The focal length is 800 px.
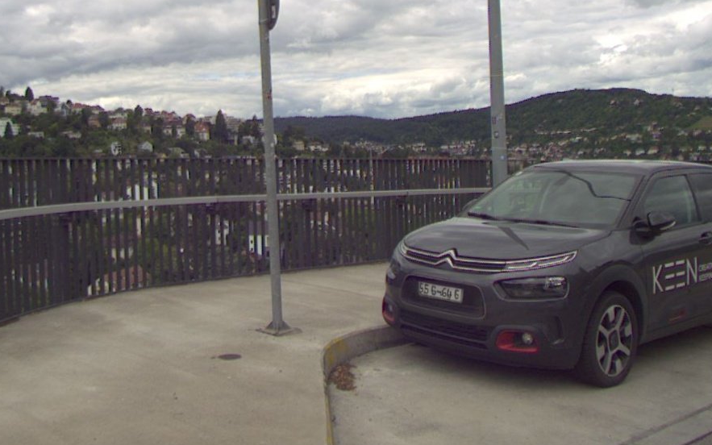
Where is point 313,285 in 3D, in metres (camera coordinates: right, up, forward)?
(-0.44, -0.61, 8.19)

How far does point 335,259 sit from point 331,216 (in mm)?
515

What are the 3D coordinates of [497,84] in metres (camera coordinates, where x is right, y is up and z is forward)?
(2.09, 2.02, 12.52)

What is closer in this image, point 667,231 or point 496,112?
point 667,231

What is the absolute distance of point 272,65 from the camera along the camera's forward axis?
240 inches

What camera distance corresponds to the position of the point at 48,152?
21.9 ft

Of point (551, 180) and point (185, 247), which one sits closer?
point (551, 180)

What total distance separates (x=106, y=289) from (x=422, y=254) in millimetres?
3257

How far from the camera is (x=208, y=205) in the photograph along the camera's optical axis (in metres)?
8.51

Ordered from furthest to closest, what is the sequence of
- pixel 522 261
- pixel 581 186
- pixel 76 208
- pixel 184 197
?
pixel 184 197, pixel 581 186, pixel 76 208, pixel 522 261

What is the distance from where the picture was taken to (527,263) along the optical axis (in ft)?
18.2

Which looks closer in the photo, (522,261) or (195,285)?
(522,261)

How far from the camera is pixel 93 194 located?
730cm

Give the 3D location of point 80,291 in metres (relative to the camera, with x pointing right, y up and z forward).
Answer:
(-2.57, -0.63, 7.25)

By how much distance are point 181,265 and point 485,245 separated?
3685 millimetres

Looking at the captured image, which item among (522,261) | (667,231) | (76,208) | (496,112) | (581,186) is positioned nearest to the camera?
(522,261)

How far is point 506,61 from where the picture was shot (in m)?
12.4

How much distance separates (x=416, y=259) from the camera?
6.09 m

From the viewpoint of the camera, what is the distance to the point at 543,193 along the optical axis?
7.85 meters

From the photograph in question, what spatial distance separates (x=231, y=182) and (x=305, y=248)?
4.70 feet

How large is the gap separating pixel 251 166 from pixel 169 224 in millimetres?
1190

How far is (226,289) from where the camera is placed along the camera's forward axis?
7835mm

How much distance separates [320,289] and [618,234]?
9.85 feet
